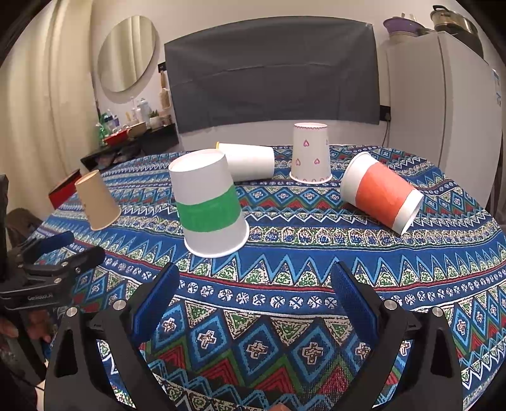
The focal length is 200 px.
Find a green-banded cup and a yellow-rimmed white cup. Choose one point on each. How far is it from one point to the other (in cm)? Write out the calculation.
Green-banded cup: pixel (210, 202), depth ≈ 16.3 cm
Yellow-rimmed white cup: pixel (250, 161), depth ≈ 29.5 cm
Difference across the image ≈ 7.6 cm
Depth difference = 29.5 - 16.3 = 13.2 cm
Distance = sqrt(difference across the image^2 + depth difference^2) = sqrt(7.6^2 + 13.2^2) = 15.2 cm
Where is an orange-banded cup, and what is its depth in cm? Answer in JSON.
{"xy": [384, 193], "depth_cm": 17.0}
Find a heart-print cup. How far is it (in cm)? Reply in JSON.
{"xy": [310, 153], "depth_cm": 28.0}
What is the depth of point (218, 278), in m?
0.17
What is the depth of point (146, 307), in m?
0.07
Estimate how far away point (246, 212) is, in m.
0.25
